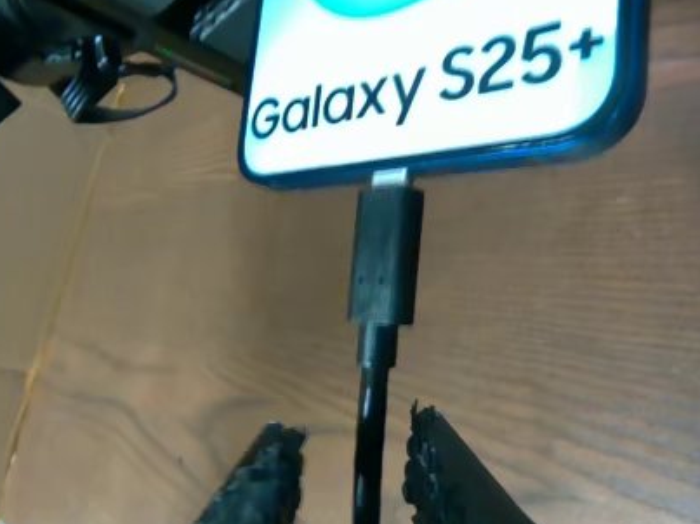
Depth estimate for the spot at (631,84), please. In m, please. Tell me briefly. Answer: The camera is separated from the spot at (631,84) by 0.071 m.
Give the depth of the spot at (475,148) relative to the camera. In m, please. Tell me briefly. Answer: The spot at (475,148) lies at roughly 0.081 m from the camera.
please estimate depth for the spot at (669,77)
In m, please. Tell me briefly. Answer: From where the picture was taken, the spot at (669,77) is about 0.250 m away.
